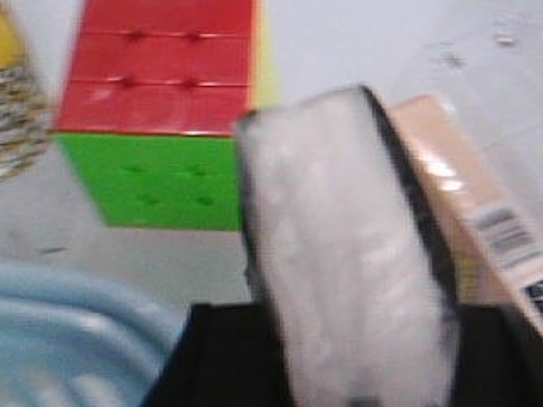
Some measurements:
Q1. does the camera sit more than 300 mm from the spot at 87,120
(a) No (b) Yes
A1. b

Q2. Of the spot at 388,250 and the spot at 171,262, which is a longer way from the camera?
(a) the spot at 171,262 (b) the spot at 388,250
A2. a

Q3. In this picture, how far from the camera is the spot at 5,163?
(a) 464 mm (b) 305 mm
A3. a

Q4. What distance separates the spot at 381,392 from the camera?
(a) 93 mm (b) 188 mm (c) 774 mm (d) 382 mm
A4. a

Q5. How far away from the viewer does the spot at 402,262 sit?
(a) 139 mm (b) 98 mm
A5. b

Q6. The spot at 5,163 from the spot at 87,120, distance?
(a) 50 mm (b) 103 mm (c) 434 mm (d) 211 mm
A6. b

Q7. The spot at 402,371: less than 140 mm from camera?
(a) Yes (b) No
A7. a

